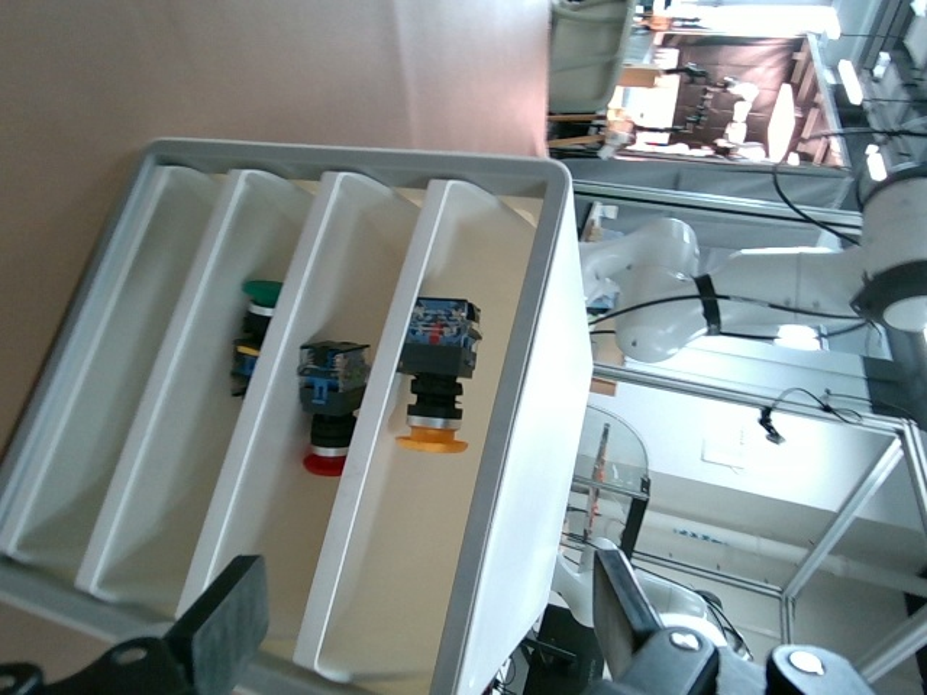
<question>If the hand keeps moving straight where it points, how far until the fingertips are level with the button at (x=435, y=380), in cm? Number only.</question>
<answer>13.0</answer>
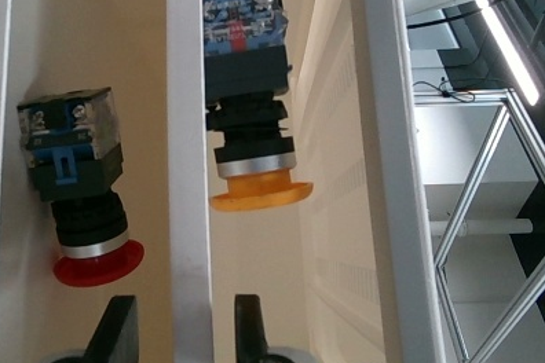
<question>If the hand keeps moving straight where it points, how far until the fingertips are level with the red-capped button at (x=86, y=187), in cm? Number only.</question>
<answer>4.2</answer>
